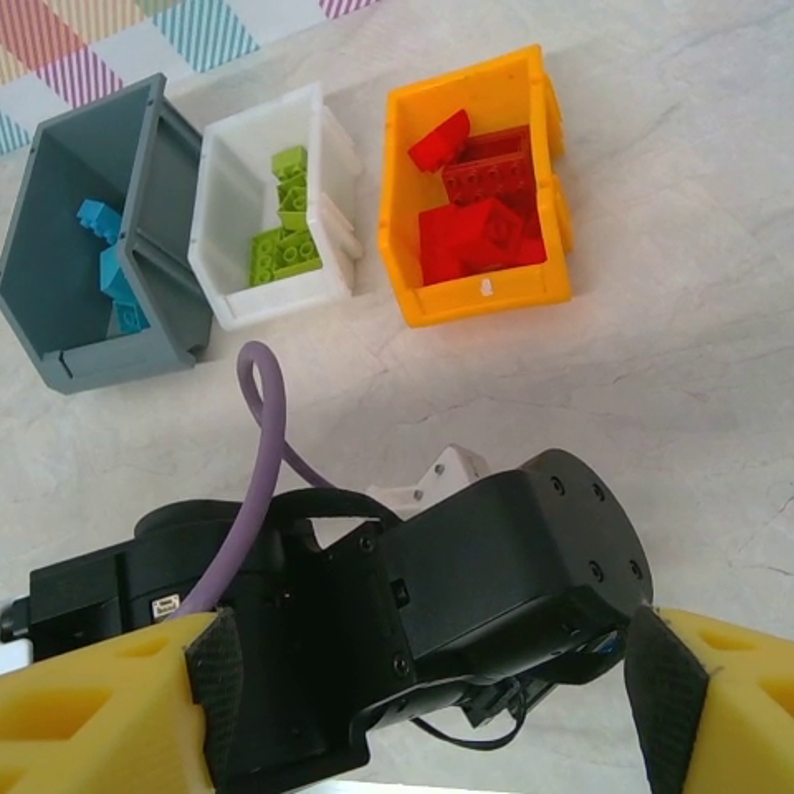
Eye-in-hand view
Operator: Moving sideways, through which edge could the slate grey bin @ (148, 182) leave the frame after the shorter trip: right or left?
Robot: Left
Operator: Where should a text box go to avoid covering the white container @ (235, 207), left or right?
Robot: Right
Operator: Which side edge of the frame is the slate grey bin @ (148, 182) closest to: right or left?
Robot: Left
